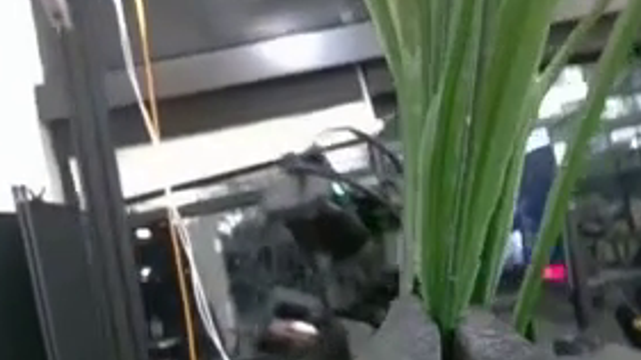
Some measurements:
Input: What's nearer the camera in this picture, the surface at [7, 121] or the surface at [610, 176]?
Options: the surface at [7, 121] | the surface at [610, 176]
Output: the surface at [7, 121]
Input: Find the distance between the surface at [443, 329] and the camera.
Options: 9 cm | 6 cm
Output: 9 cm
Input: camera to the surface at [297, 187] distance pls
Options: 375 cm | 208 cm | 64 cm | 116 cm
Output: 64 cm
Input: Which is the far one, the surface at [466, 338] or the surface at [313, 26]?
Options: the surface at [466, 338] | the surface at [313, 26]
Output: the surface at [313, 26]
Input: The surface at [39, 297]: more than 460 cm from the lens or not?
Options: Yes | No
Output: No
